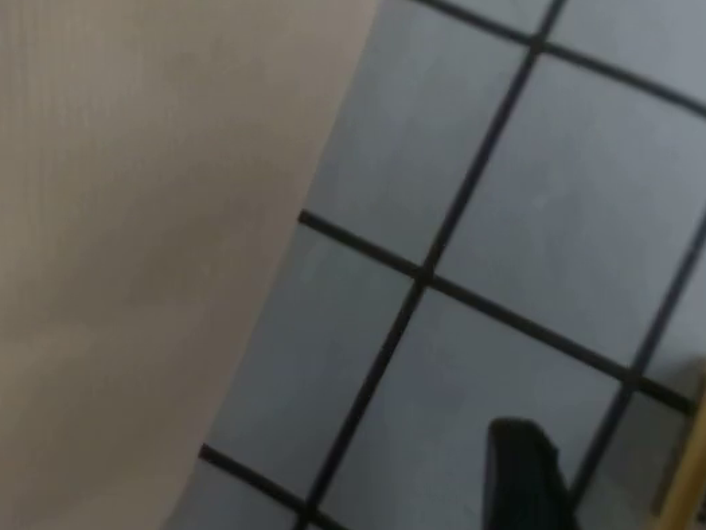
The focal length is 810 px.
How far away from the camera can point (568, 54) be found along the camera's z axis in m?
0.19

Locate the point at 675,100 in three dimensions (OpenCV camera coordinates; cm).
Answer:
(7.2, -3.7, 18.4)

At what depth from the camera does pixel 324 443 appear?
18.7 cm

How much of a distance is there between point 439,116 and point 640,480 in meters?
0.09

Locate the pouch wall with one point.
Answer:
(105, 242)

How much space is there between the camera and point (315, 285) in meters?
0.19

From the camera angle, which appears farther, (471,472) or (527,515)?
(471,472)

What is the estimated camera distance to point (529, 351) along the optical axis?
0.18 meters

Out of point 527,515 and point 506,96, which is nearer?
point 527,515

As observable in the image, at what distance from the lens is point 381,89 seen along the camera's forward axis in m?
0.20

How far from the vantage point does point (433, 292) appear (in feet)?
0.62

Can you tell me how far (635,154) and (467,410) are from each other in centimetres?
6.8

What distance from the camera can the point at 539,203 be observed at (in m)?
0.18

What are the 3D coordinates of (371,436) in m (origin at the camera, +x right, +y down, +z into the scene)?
(0.004, 0.039, 0.185)

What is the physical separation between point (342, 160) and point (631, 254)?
6.9cm

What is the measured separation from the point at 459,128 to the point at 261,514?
0.330 feet

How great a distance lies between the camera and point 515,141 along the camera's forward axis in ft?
0.61
